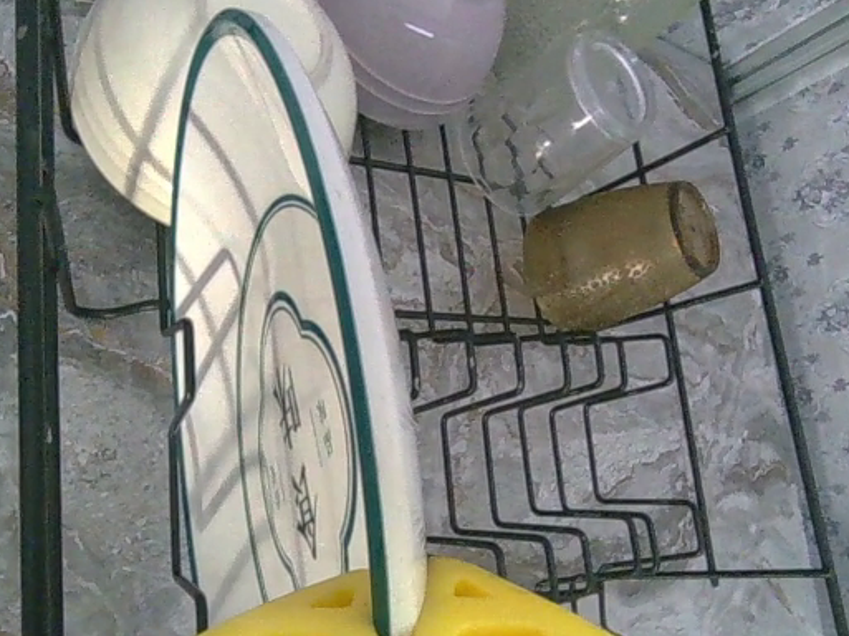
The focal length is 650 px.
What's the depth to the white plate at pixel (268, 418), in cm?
Somewhere near 15.3 cm.
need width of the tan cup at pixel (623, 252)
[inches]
Something like 2.6 in.
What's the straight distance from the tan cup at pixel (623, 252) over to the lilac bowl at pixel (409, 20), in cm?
Around 14.8 cm, point to point.
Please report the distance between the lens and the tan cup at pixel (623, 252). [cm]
Looks like 31.8 cm.
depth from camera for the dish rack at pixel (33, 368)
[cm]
Depth: 14.1 cm.
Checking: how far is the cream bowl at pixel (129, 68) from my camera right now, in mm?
About 217 mm.
